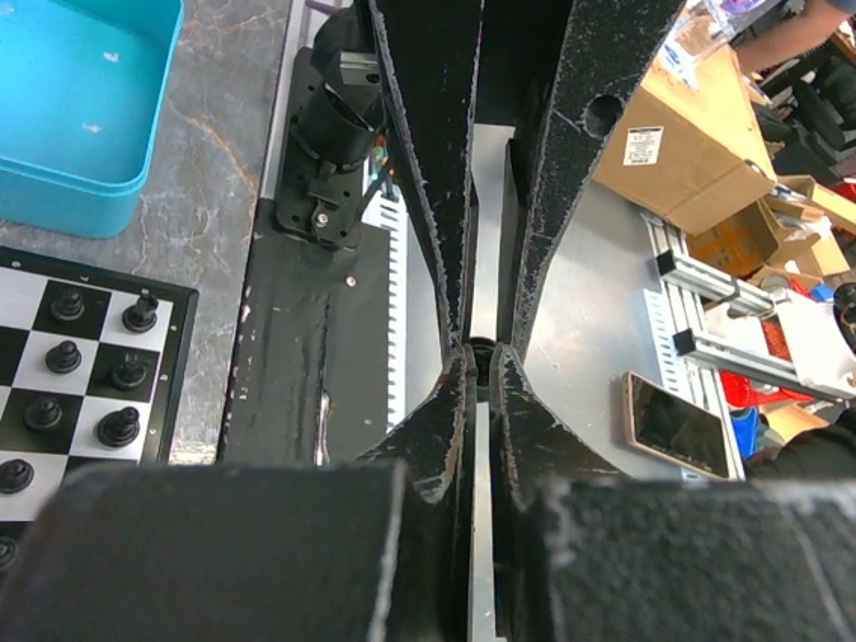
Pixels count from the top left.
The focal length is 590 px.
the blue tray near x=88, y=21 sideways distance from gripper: 11.3 in left.
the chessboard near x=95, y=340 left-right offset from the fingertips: 8.6 in left.
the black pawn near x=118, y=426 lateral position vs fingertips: 7.6 in left.
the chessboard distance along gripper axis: 4.2 in.
